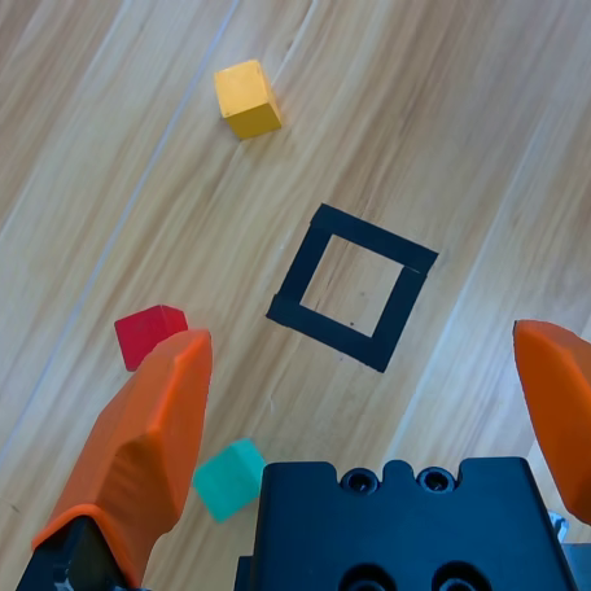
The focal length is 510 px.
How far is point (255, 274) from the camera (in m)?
0.413
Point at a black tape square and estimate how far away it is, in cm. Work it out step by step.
Location: (375, 349)
Endpoints: (295, 258), (410, 313)
Apparent size = √((410 - 295)² + (313 - 258)²) = 127 px
True size ≈ 10.1 cm
Distance from the camera = focal length · true size / apparent size = 510 · 10.1 / 127 = 40.6 cm
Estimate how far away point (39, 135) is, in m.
0.460
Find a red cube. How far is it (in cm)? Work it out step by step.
Location: (153, 324)
Endpoints: (120, 347), (185, 321)
Apparent size = √((185 - 120)² + (347 - 321)²) = 70 px
True size ≈ 5.2 cm
Distance from the camera = focal length · true size / apparent size = 510 · 5.2 / 70 = 37.9 cm
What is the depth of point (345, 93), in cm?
42.3
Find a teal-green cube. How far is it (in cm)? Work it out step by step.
Location: (227, 480)
Endpoints: (202, 500), (262, 457)
Apparent size = √((262 - 202)² + (500 - 457)²) = 74 px
True size ≈ 5.3 cm
Distance from the camera = focal length · true size / apparent size = 510 · 5.3 / 74 = 36.5 cm
